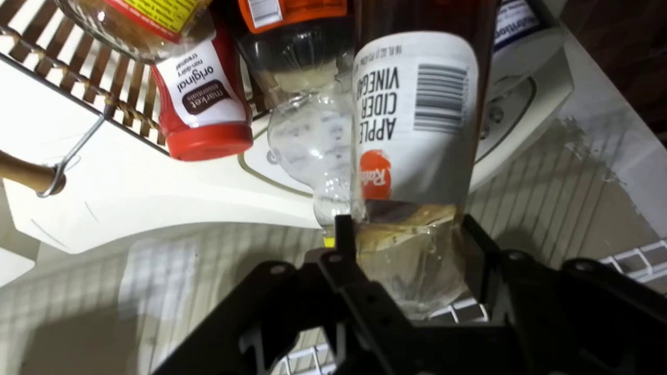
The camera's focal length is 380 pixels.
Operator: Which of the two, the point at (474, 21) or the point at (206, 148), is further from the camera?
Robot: Probably the point at (206, 148).
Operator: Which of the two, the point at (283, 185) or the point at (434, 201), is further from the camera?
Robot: The point at (283, 185), it's more distant.
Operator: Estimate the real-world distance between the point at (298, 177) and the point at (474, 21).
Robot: Around 18.9 centimetres.
